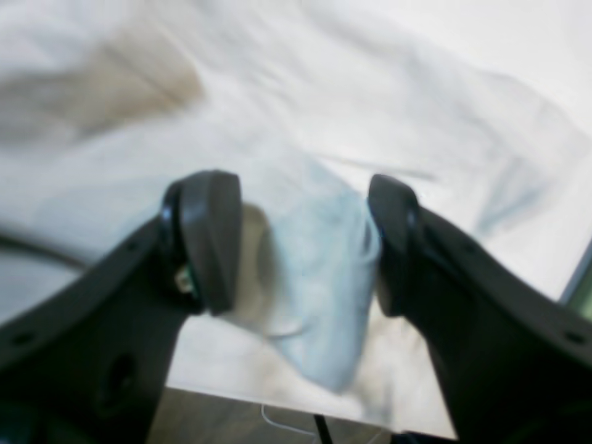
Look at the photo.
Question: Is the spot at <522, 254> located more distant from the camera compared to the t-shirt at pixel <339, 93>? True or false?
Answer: True

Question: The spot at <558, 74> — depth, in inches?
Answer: 6.3 in

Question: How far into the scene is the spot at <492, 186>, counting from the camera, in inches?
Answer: 6.7 in

